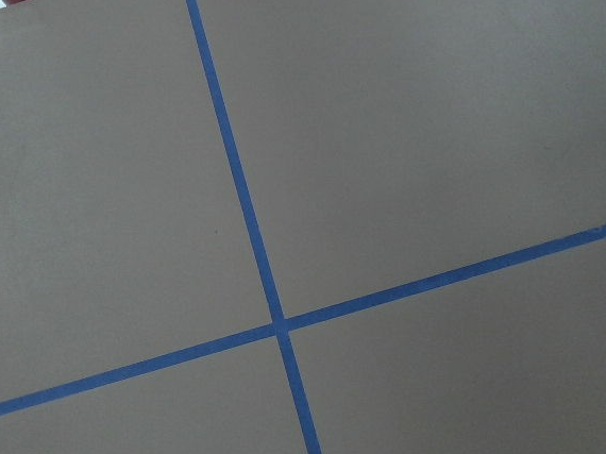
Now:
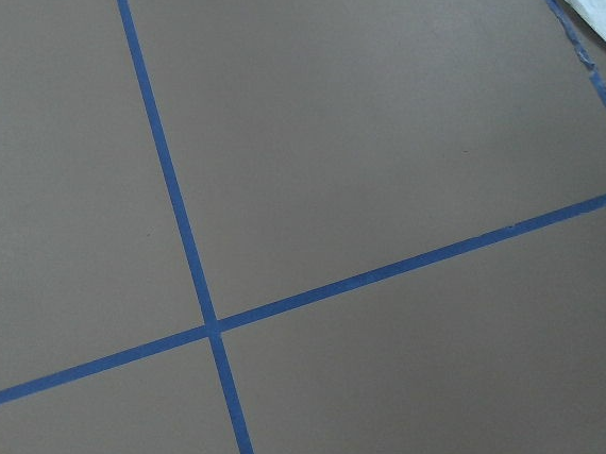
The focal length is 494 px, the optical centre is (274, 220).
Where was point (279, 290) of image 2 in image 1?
[348, 290]
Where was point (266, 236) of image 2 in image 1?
[335, 235]
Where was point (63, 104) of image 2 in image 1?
[134, 102]
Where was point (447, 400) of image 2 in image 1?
[526, 409]
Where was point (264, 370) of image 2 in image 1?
[333, 371]
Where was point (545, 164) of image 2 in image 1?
out of view
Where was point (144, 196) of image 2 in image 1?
[212, 193]
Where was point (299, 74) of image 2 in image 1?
[369, 69]
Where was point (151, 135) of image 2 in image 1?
[219, 132]
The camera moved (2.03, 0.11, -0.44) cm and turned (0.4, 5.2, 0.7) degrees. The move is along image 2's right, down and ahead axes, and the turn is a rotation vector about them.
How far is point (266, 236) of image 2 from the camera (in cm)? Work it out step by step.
Same point in image 1: (335, 235)
Lens distortion: small
Without the rotation = (335, 235) rotated by (-0.4, -5.2, -0.7) degrees = (290, 238)
Disparity in x = 290 - 266 = 24 px
Pixels from centre = 290 - 274 = 16 px
Depth = (focal length * move right - pixels from centre * move ahead) / disparity = (494 * 2.03 - 16 * (-0.44)) / 24 = (1002.82 - (-7.04)) / 24 = 1009.86 / 24 = 42.1 cm
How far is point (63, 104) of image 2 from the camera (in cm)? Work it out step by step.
Same point in image 1: (134, 102)
Lens distortion: small
Without the rotation = (134, 102) rotated by (-0.4, -5.2, -0.7) degrees = (83, 104)
Disparity in x = 83 - 63 = 20 px
Pixels from centre = 83 - 274 = -191 px
Depth = (focal length * move right - pixels from centre * move ahead) / disparity = (494 * 2.03 - (-191) * (-0.44)) / 20 = (1002.82 - 84.04) / 20 = 918.78 / 20 = 45.9 cm
